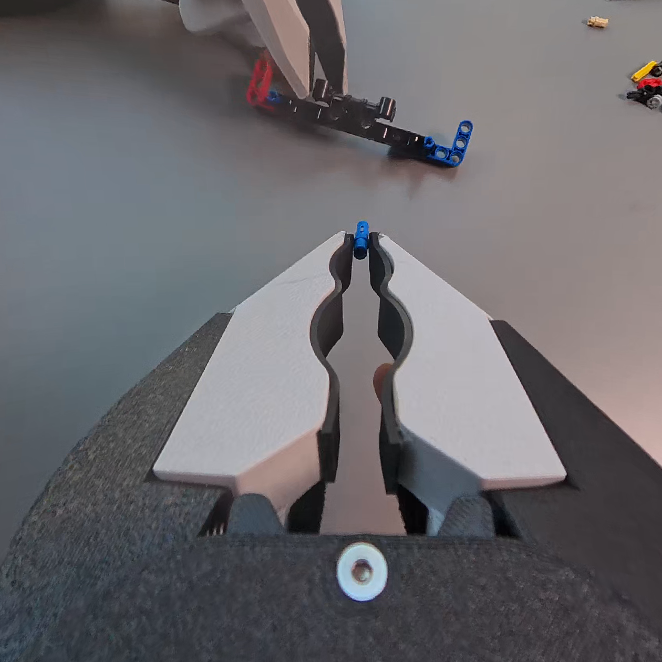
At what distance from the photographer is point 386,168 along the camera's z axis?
0.21 metres

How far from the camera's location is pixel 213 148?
214mm

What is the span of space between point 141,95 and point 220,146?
0.188ft

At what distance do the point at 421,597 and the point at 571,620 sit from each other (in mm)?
16

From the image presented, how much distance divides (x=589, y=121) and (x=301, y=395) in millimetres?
254

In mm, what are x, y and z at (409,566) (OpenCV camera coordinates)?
(10, 27, 54)

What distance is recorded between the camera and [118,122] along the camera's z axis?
218 millimetres

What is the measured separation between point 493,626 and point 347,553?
0.02 metres

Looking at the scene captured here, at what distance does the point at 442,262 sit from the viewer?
7.68 inches

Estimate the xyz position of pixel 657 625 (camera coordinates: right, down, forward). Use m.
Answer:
(0.038, 0.033, 0.051)

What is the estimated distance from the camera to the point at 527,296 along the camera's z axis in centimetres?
19.0

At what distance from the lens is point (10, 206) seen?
7.92 inches

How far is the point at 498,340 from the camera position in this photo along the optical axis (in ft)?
0.29

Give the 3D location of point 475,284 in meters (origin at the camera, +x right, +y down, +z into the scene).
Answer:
(0.069, -0.023, 0.192)

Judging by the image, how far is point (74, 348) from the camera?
0.18 meters

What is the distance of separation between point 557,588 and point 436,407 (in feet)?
0.10

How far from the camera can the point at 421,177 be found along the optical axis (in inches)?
8.26

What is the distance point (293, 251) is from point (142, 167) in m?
0.09
